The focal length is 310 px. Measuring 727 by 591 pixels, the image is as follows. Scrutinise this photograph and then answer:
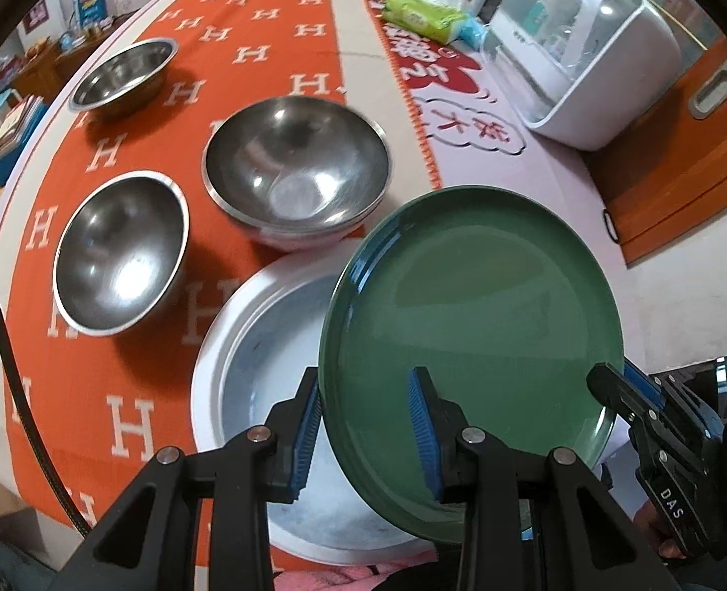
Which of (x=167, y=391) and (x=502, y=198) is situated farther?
(x=167, y=391)

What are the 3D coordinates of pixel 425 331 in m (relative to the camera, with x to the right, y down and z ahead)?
(0.028, 0.016, 0.138)

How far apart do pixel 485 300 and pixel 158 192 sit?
208 millimetres

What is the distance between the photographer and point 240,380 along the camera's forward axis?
176mm

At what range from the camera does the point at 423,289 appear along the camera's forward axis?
141mm

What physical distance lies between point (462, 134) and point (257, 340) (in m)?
0.30

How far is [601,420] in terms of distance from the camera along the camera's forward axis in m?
0.14

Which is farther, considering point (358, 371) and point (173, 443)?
point (173, 443)

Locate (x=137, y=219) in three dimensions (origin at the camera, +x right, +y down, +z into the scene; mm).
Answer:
(-157, -53, 167)

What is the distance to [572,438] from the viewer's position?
0.14 meters

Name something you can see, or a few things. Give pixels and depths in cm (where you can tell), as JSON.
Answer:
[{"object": "black cable", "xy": [9, 360]}, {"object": "white plate", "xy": [265, 350], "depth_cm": 18.7}, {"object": "white lidded appliance", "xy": [580, 48]}, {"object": "orange H-patterned cloth", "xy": [274, 34]}, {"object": "green tissue pack", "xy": [426, 13]}, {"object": "green plate", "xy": [471, 319], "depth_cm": 14.3}]

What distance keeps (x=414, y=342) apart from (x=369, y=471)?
0.06m

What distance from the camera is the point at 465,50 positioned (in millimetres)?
403

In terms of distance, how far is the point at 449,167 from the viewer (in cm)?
28.3

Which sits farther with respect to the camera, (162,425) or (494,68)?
(494,68)

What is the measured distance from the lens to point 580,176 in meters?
0.35

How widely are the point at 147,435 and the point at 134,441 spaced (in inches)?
0.55

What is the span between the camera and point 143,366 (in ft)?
0.57
